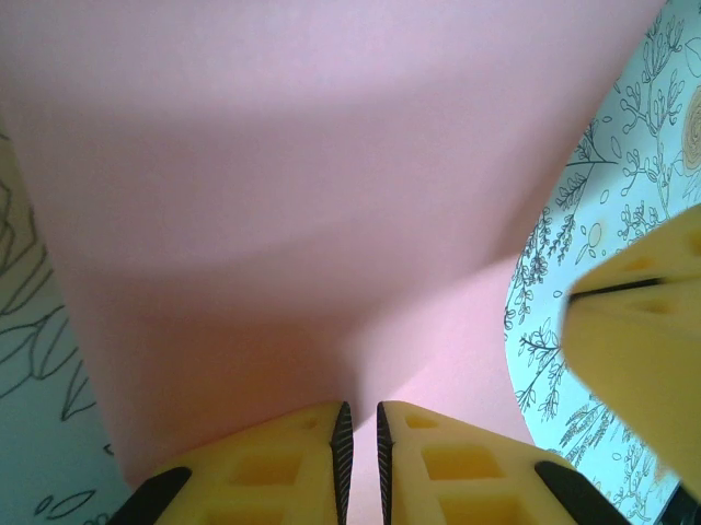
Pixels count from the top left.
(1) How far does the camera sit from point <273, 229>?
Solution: roughly 74 millimeters
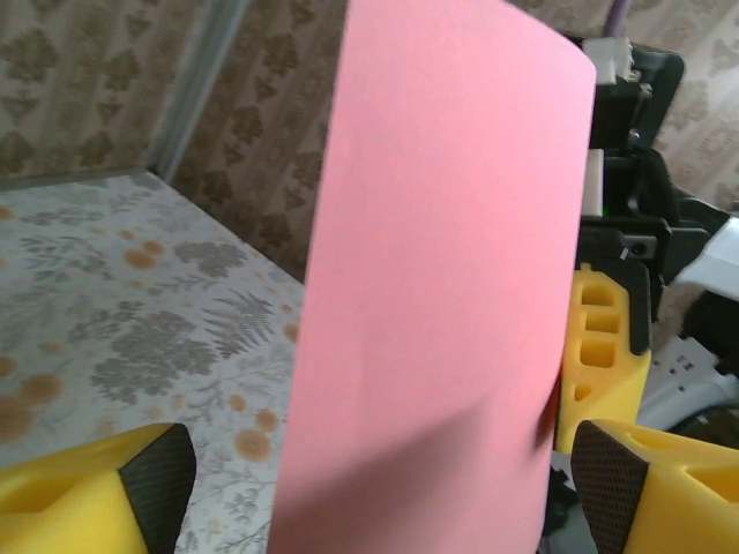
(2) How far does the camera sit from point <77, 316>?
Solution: roughly 480 millimeters
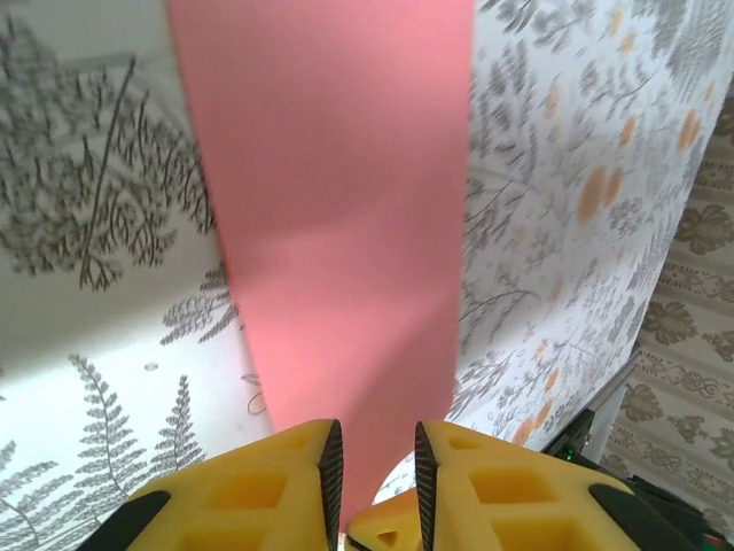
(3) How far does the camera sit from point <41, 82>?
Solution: roughly 78 millimeters
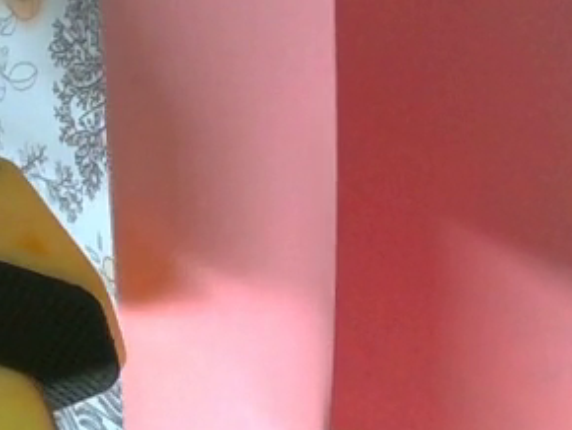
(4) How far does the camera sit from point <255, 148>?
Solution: roughly 159 millimeters
